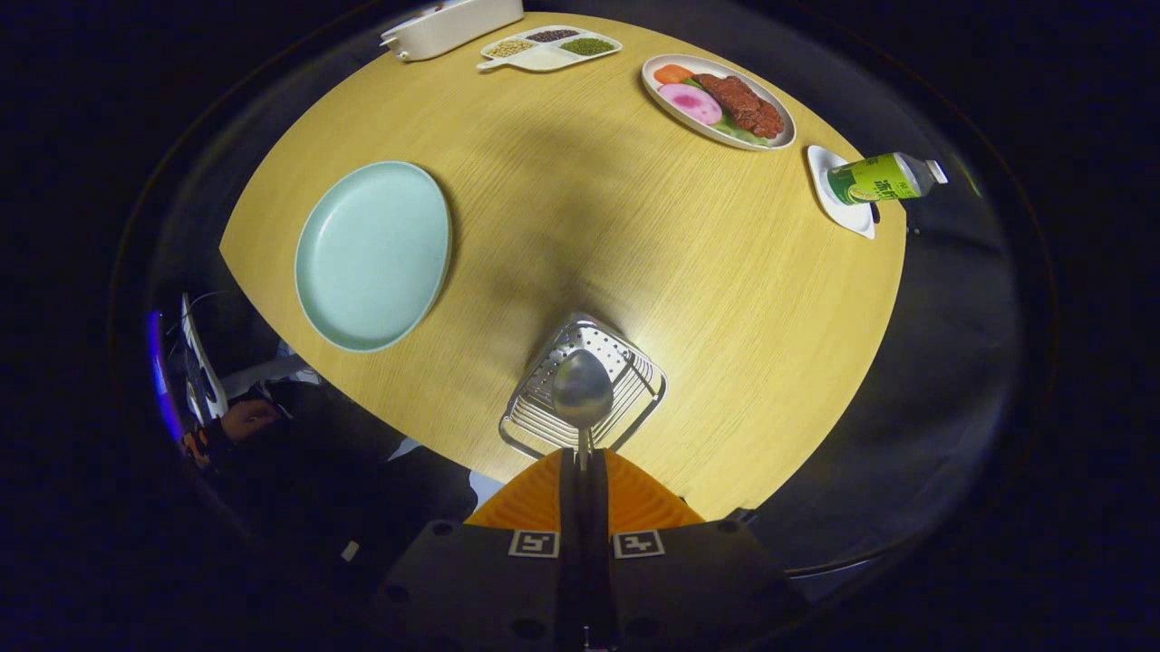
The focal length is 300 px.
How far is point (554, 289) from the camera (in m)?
0.259
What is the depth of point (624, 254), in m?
0.256
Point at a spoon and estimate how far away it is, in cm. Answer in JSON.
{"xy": [582, 388], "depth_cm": 16.0}
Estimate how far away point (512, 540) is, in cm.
6.0
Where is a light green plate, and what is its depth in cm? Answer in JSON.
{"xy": [372, 254], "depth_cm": 23.8}
